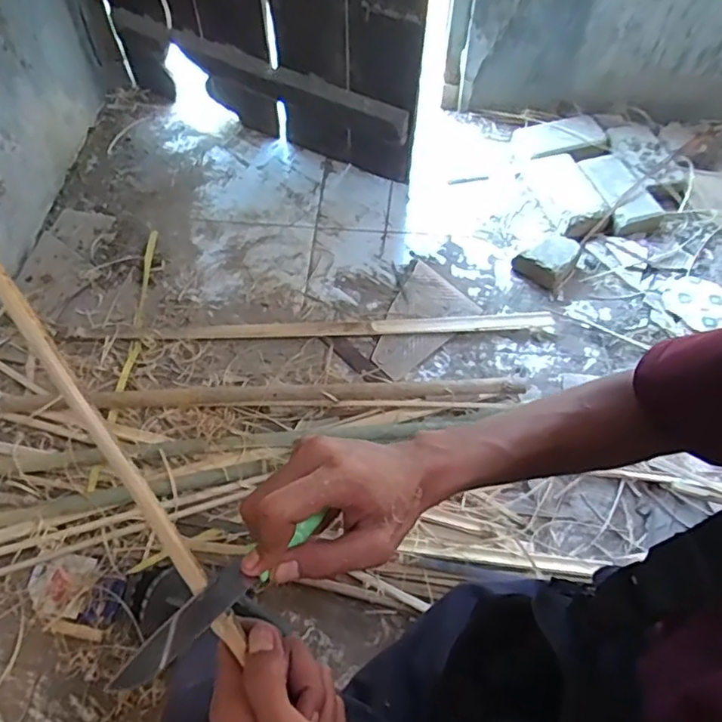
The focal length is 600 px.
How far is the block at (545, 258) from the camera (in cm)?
127.3
